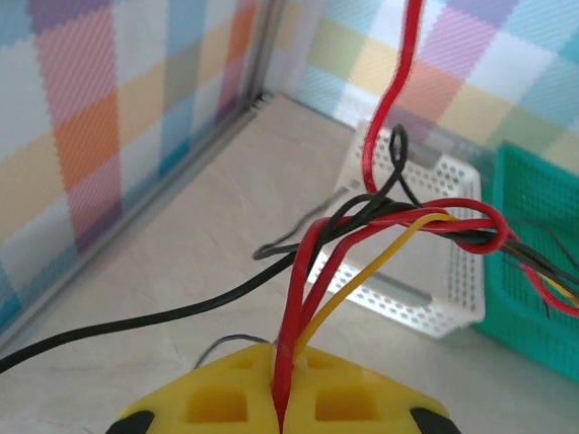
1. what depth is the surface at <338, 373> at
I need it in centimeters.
7.5
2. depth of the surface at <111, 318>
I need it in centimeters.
41.8
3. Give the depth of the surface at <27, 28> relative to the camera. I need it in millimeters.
278
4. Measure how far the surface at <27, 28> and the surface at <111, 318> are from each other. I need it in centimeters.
28.2
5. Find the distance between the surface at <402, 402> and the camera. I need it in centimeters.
6.6
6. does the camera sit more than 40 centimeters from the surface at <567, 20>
Yes.
